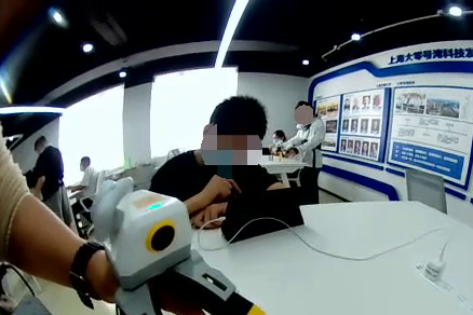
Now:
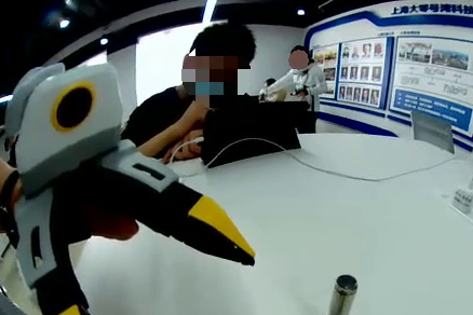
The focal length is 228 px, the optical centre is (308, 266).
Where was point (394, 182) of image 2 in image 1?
[378, 259]
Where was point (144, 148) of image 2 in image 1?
hidden
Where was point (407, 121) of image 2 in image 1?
[403, 173]
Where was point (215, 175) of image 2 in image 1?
[236, 251]
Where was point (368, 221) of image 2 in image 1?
[352, 299]
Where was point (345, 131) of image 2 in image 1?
[345, 186]
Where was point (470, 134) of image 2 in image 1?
[462, 182]
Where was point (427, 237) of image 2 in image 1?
[395, 309]
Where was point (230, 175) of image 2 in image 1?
[248, 253]
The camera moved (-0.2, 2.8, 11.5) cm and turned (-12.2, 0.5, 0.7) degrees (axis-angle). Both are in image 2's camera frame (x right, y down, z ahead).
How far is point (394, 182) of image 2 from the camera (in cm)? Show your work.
Match in image 1: (378, 259)
Lens distortion: too large to triangulate
Estimated depth ≈ 37.1 cm
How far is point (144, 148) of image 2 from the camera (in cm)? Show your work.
Match in image 1: hidden, so can't triangulate
Estimated depth ≈ 39.3 cm
